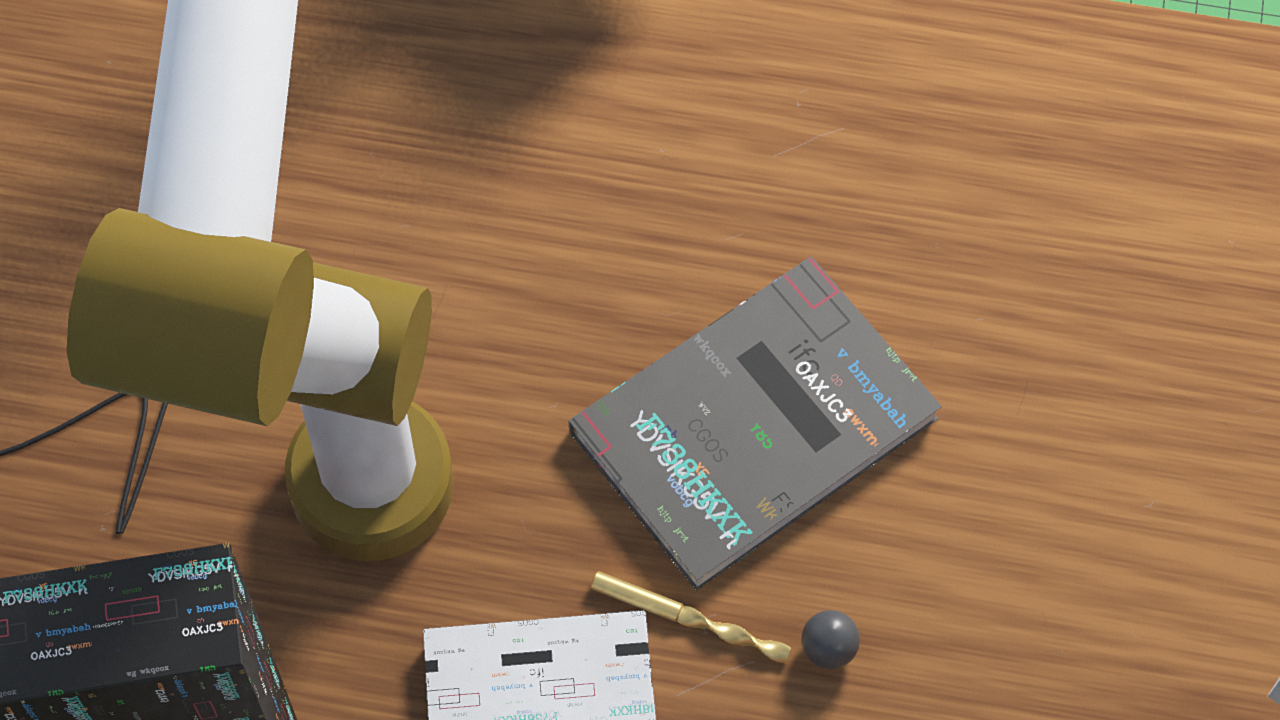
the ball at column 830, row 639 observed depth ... 1.40 m.
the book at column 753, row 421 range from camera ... 1.47 m.
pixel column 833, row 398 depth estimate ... 1.48 m.
